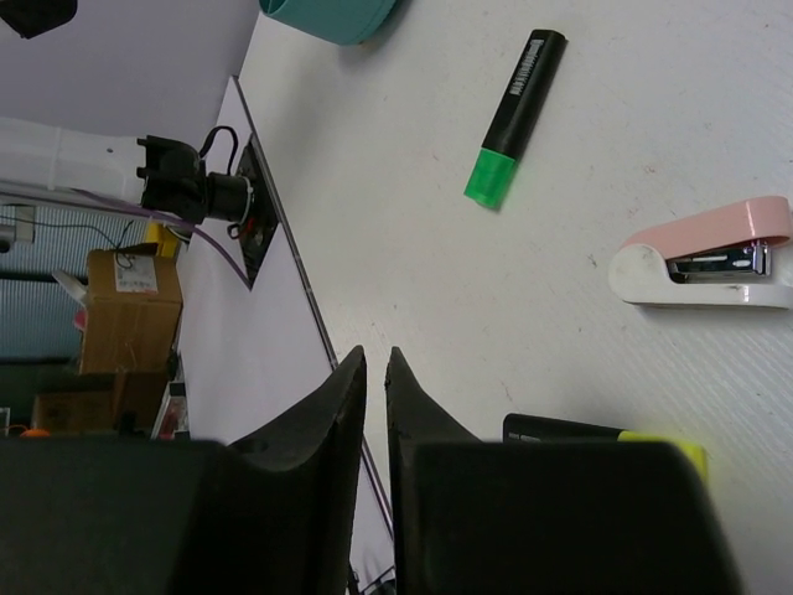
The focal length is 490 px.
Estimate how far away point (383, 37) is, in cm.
44.4
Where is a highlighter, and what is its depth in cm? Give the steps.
Pixel: (522, 102)
Edge pixels: (498, 109), (533, 124)
Size in the image = √((533 - 498)² + (124 - 109)²) = 38 px
Actual size ≈ 2.4 cm
Distance = focal length × actual size / size in the image = 490 × 2.4 / 38 = 30.9 cm
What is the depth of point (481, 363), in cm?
31.6
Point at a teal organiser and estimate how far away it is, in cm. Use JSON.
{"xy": [340, 21], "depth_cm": 41.1}
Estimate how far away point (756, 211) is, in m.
0.18
